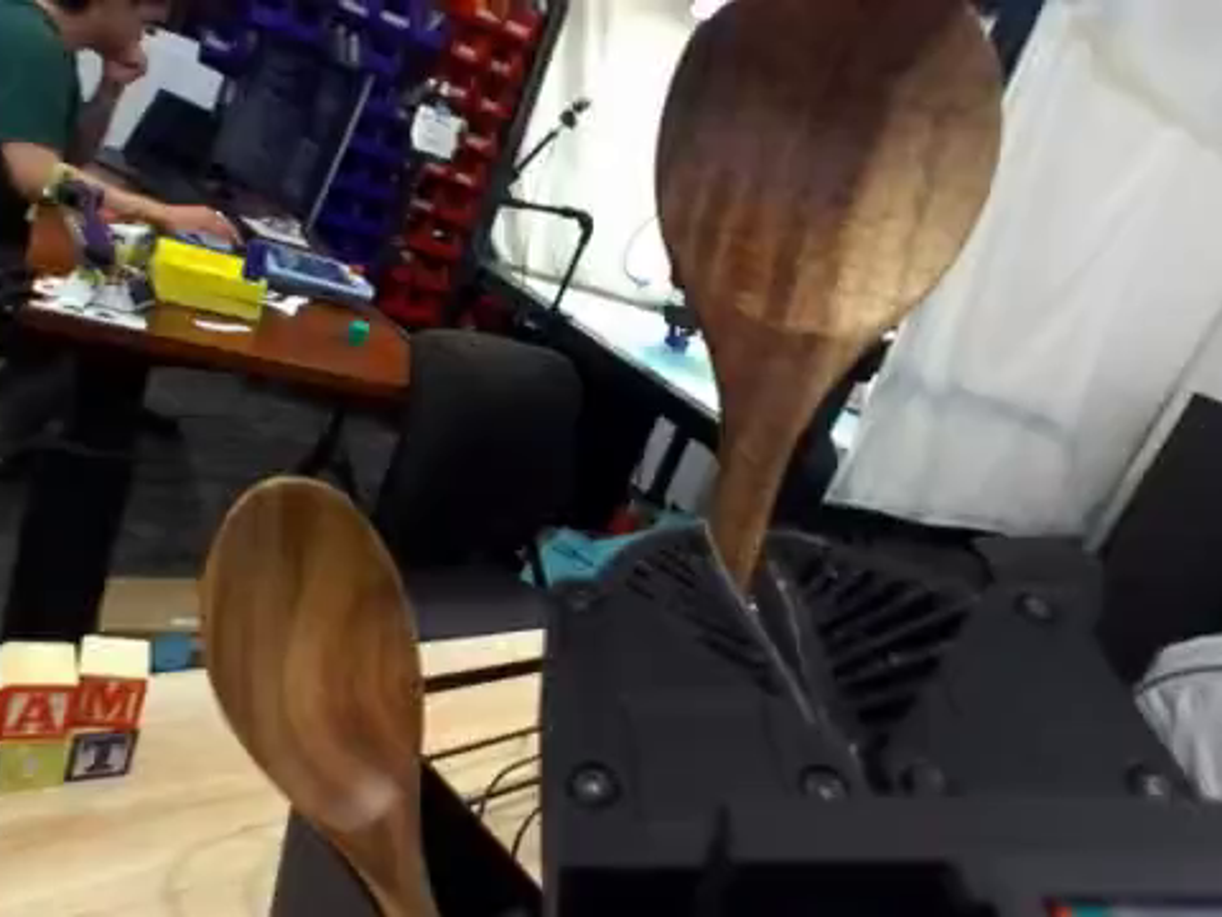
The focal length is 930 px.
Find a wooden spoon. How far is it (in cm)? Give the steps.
Pixel: (309, 622)
Opposite edges: (292, 480), (333, 842)
Size in pixels = √((333 − 292)² + (842 − 480)²) = 364 px
Actual size ≈ 9.6 cm
Distance from the camera = focal length × actual size ÷ size in pixels = 930 × 9.6 ÷ 364 = 24.5 cm
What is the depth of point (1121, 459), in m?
2.040
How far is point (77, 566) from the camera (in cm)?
158.0
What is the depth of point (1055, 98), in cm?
147.6
